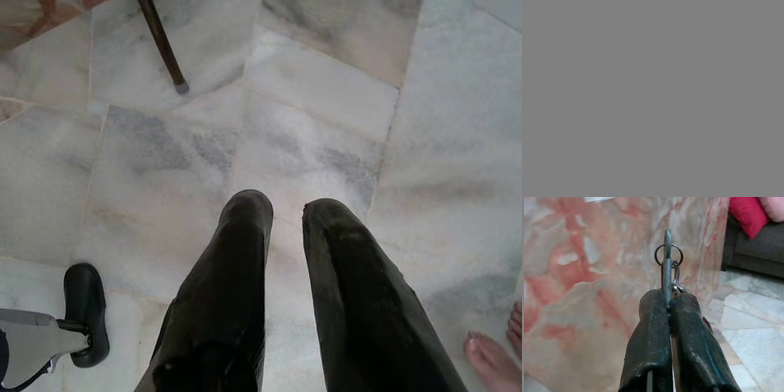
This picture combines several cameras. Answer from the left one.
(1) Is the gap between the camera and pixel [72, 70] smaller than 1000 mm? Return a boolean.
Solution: true
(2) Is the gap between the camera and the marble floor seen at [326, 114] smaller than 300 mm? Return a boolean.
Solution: false
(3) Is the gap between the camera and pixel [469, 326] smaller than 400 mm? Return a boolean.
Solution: false
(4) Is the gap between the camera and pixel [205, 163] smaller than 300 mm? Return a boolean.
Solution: false
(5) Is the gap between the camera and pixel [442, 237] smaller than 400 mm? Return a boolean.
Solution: false
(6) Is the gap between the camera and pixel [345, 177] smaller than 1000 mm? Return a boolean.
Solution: true
